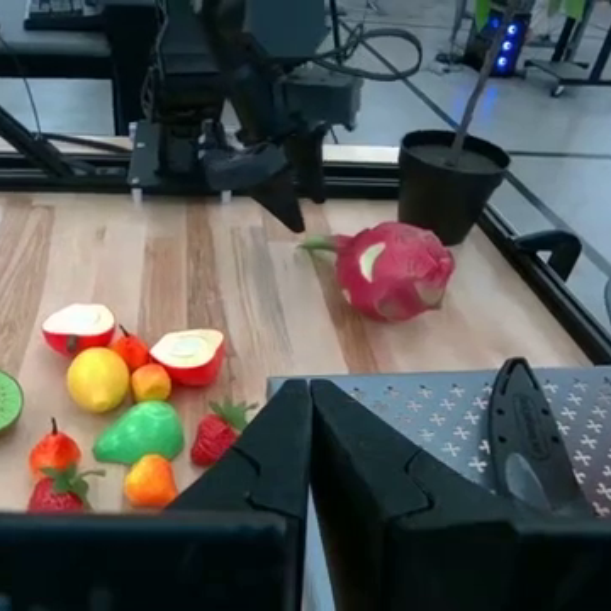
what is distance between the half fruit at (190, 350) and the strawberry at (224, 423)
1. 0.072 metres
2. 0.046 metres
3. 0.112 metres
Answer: 1. 0.072 metres
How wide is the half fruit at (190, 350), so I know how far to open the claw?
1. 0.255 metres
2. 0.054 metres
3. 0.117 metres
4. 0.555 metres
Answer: 2. 0.054 metres
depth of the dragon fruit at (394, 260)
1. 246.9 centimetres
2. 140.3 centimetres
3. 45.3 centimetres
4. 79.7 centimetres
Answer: 3. 45.3 centimetres
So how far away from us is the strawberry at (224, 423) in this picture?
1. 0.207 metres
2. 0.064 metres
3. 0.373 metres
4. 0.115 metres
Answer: 3. 0.373 metres
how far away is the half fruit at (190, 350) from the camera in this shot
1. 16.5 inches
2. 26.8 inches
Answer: 1. 16.5 inches
